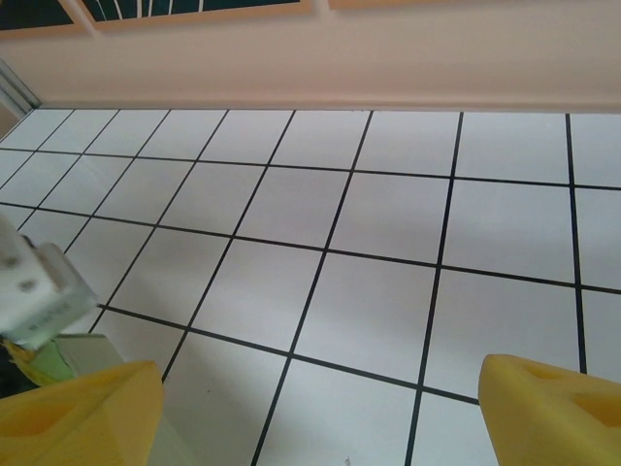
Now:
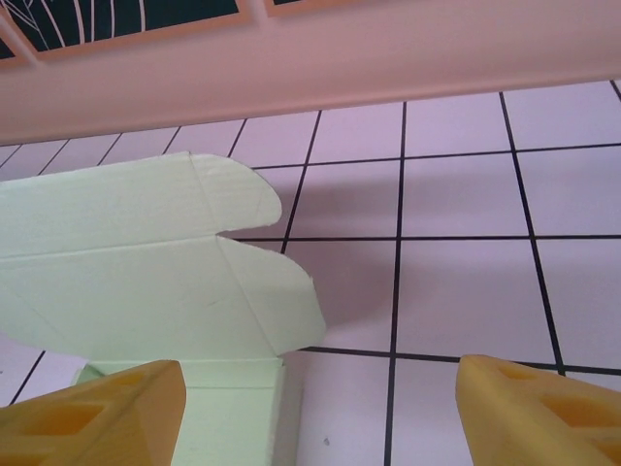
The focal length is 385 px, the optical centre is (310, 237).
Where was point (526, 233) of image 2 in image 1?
[572, 280]
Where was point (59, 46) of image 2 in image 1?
[116, 17]
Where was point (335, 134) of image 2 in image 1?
[385, 140]
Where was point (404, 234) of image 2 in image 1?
[446, 262]
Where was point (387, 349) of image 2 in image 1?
[415, 380]
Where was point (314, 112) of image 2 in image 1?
[365, 111]
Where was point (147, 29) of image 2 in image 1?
[205, 10]
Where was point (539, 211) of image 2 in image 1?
[590, 258]
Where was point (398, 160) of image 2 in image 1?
[447, 179]
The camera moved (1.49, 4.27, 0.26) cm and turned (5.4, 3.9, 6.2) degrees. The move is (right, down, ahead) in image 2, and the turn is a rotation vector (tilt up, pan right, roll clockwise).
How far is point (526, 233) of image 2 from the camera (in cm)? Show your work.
In image 1: (572, 280)
Lens distortion: small
Without the rotation = (572, 280) rotated by (-5.4, -3.9, -6.2) degrees = (543, 288)
Parallax in y = 288 - 233 = 55 px
Pixels from centre = 288 - 237 = 51 px
Depth = (focal length × move down - pixels from centre × move ahead) / parallax = (385 × 4.27 - 51 × 0.26) / 55 = (1643.95 - 13.26) / 55 = 1630.69 / 55 = 29.6 cm
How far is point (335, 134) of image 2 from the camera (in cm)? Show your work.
In image 1: (385, 140)
Lens distortion: small
Without the rotation = (385, 140) rotated by (-5.4, -3.9, -6.2) degrees = (348, 173)
Parallax in y = 173 - 134 = 39 px
Pixels from centre = 173 - 237 = -64 px
Depth = (focal length × move down - pixels from centre × move ahead) / parallax = (385 × 4.27 - (-64) × 0.26) / 39 = (1643.95 - (-16.64)) / 39 = 1660.59 / 39 = 42.6 cm
